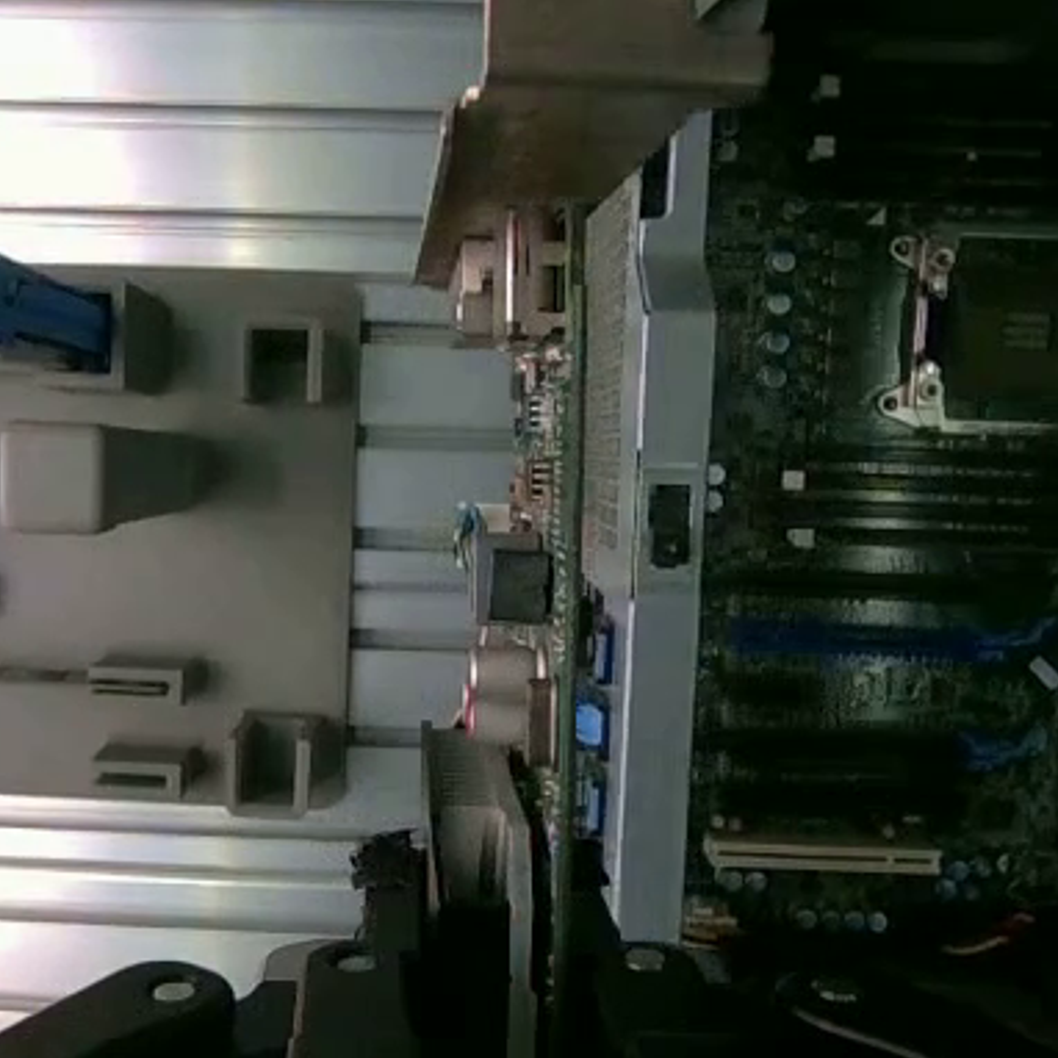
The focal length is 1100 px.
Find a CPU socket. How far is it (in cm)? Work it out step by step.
Location: (1020, 317)
Edges: (1010, 433), (1019, 228)
Size in the image = √((1019 - 1010)² + (433 - 228)²) = 205 px
Actual size ≈ 7.3 cm
Depth = focal length × actual size / size in the image = 1100 × 7.3 / 205 = 39.2 cm
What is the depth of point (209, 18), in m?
0.408
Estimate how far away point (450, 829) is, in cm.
13.2
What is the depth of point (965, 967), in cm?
39.1
